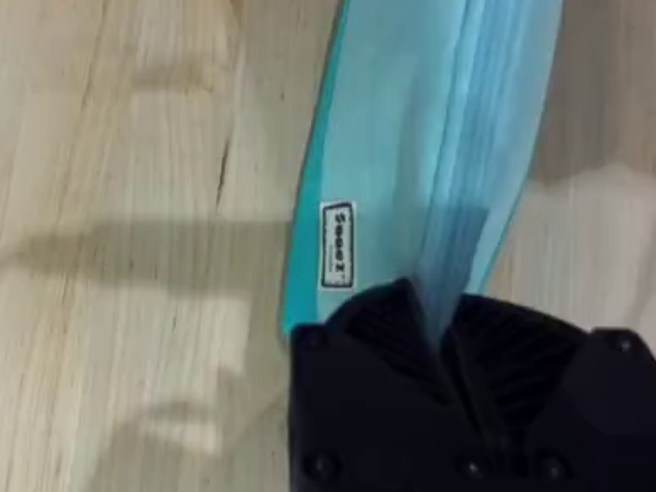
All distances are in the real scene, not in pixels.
Question: How far are the spot at (x=185, y=259) and the spot at (x=575, y=87) from each other? Reply in plain English.
Answer: Going straight from the spot at (x=185, y=259) to the spot at (x=575, y=87) covers 20.0 centimeters.

Question: How far are the spot at (x=612, y=51) and the spot at (x=609, y=389) from each other? Reply in plain English.
Answer: Going straight from the spot at (x=612, y=51) to the spot at (x=609, y=389) covers 23.5 centimeters.

Question: How far are the spot at (x=205, y=335) and the spot at (x=310, y=29) from each other? Reply in plain English.
Answer: Going straight from the spot at (x=205, y=335) to the spot at (x=310, y=29) covers 14.9 centimeters.

Question: Which object has the greater depth, the spot at (x=325, y=384) or the spot at (x=310, y=29)? Reply in plain English.
Answer: Between the spot at (x=325, y=384) and the spot at (x=310, y=29), the greater distance from the camera belongs to the spot at (x=310, y=29).

Question: In this image, which is closer: the spot at (x=609, y=389) or the spot at (x=185, y=259)? Reply in plain English.
Answer: Looking at the spot at (x=609, y=389) and the spot at (x=185, y=259), the camera sits closer to the spot at (x=609, y=389).

Question: The spot at (x=205, y=335) is it farther from camera than the spot at (x=612, y=51)?
Answer: No.

Question: The spot at (x=575, y=87) is how far from the camera? Reply in plain English.
Answer: The camera sees the spot at (x=575, y=87) at a depth of 30.4 centimeters.

